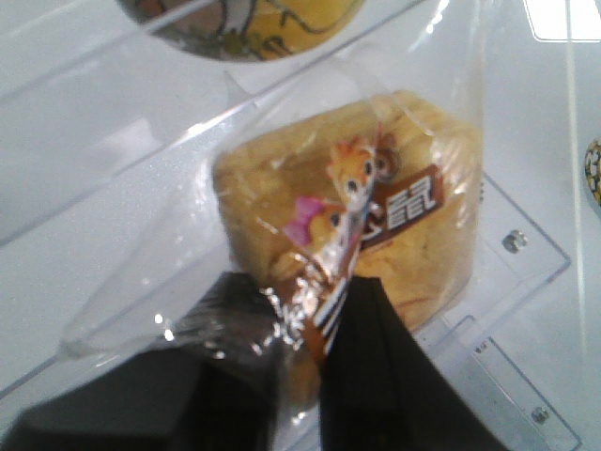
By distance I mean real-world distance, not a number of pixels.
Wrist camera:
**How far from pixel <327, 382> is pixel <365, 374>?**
0.5 inches

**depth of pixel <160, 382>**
2.8 inches

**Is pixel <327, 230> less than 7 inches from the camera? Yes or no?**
yes

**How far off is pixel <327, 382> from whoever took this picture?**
3.5 inches

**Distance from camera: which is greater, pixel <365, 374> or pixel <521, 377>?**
pixel <521, 377>

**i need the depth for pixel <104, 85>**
13.2 inches

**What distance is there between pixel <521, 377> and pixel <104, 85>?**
13.2 inches

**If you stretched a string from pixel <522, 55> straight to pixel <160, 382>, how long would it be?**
15.1 inches

